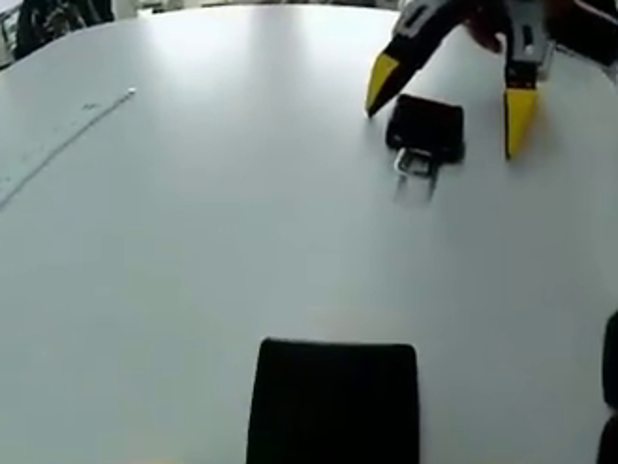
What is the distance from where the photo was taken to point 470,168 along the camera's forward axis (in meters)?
0.243

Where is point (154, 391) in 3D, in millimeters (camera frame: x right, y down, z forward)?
(-62, 61, 139)

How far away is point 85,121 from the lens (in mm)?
331

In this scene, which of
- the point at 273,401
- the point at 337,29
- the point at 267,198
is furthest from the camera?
the point at 337,29

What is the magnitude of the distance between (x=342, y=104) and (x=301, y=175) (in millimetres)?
107

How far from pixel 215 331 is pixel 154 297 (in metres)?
0.037

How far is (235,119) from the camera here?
0.298 meters

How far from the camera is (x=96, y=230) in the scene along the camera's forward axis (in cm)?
21.2

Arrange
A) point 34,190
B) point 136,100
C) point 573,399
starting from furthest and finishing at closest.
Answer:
point 136,100
point 34,190
point 573,399

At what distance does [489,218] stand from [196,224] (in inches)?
6.35

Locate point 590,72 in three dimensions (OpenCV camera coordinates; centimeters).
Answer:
(41.7, -25.9, 45.7)

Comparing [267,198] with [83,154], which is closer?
[267,198]

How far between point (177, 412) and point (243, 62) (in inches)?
14.53

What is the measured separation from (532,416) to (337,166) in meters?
0.177

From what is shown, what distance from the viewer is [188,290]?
176mm

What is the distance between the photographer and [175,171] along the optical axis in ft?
0.818

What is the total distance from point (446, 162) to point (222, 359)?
0.602 feet

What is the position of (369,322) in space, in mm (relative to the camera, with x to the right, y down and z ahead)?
(25, 37, 161)

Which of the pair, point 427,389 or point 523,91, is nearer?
point 427,389

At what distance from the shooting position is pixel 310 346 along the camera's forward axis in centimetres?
11.9

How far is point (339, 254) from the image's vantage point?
0.621 ft

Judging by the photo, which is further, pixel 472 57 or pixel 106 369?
pixel 472 57

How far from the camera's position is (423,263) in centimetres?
18.4
